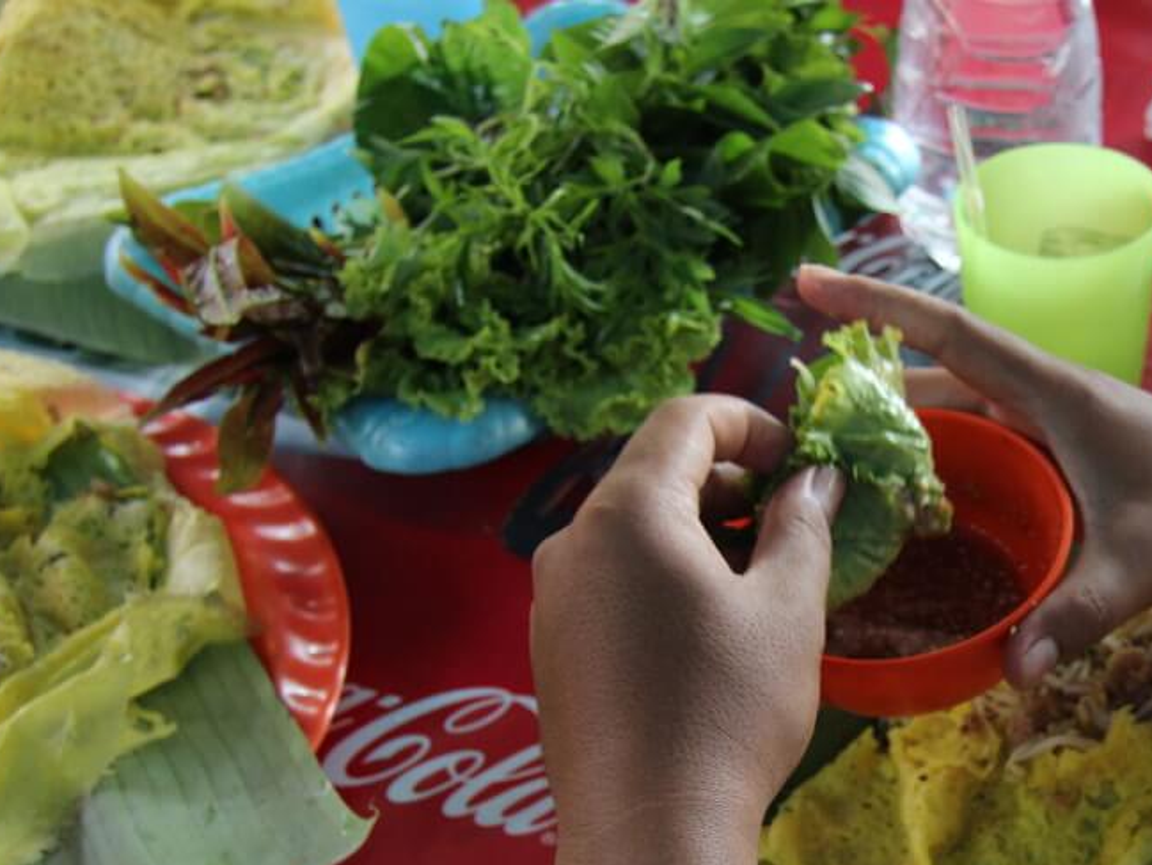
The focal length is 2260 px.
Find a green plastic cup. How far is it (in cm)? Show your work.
Location: (1067, 251)
Endpoints: (1021, 148), (1131, 382)
Span in pixels = sqrt((1131 - 1021)**2 + (382 - 148)**2) = 259 px
Physical span ~ 10.9 cm
Depth = focal length * physical span / span in pixels = 2260 * 10.9 / 259 = 95.1 cm
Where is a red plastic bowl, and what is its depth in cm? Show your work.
Location: (994, 515)
Endpoints: (900, 714), (1030, 443)
Span in pixels = sqrt((1030 - 900)**2 + (714 - 443)**2) = 301 px
Physical span ~ 10.8 cm
Depth = focal length * physical span / span in pixels = 2260 * 10.8 / 301 = 81.1 cm
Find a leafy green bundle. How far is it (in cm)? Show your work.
Location: (868, 455)
Endpoints: (851, 324), (883, 572)
Span in pixels = sqrt((883 - 851)**2 + (572 - 324)**2) = 250 px
Physical span ~ 8.5 cm
Depth = focal length * physical span / span in pixels = 2260 * 8.5 / 250 = 76.8 cm
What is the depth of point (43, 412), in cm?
94.5
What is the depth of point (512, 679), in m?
0.90
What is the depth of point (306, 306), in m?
0.94
